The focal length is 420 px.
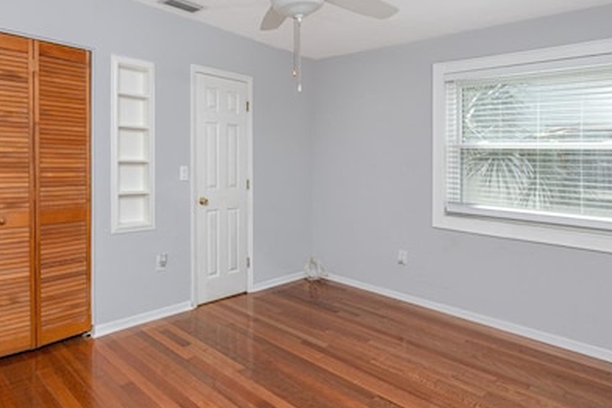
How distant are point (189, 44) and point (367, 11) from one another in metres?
1.80

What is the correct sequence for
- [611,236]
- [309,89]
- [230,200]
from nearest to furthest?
1. [611,236]
2. [230,200]
3. [309,89]

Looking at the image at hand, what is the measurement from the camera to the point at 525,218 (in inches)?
142

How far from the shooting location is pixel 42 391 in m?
2.27

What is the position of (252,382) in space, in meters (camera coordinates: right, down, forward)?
(-0.34, 1.08, 2.57)

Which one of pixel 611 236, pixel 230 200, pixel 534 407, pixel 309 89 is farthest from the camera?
pixel 309 89

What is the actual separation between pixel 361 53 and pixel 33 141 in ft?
10.6

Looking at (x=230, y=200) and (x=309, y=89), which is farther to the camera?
(x=309, y=89)

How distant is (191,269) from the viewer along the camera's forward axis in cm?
364

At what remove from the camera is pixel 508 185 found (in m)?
3.74

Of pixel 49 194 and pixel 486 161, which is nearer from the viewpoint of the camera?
pixel 49 194

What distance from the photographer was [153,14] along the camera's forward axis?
10.3 ft

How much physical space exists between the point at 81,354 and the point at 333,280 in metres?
2.72

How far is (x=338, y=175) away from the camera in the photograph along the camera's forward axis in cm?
468

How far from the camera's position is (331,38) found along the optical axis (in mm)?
3891

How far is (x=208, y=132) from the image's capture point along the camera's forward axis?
371cm

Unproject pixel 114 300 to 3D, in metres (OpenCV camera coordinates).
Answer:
(-1.49, 0.75, 3.10)

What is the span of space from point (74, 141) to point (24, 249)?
804mm

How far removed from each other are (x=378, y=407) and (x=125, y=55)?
292 centimetres

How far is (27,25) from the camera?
245 centimetres

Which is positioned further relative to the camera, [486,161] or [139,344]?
[486,161]

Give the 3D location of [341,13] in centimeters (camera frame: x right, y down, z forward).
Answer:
(25, -147, 321)

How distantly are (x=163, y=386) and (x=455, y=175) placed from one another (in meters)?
2.97
